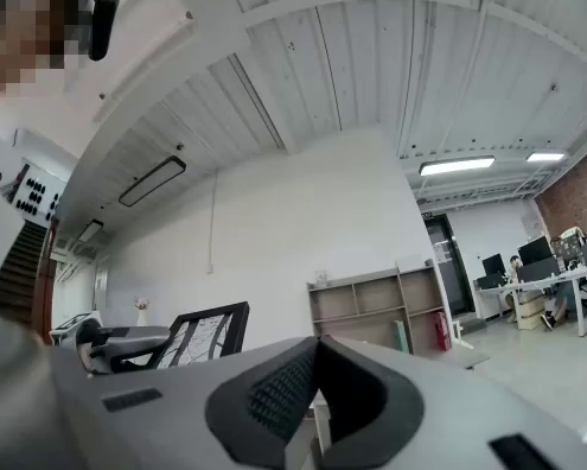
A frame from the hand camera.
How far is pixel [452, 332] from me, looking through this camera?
0.81 meters
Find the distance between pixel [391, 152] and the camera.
1.43 meters
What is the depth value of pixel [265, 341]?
1.24 meters
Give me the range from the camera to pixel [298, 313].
1.23 meters
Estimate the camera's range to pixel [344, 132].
1.70 meters
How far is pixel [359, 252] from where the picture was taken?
1.23 meters
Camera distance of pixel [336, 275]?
1.23 meters
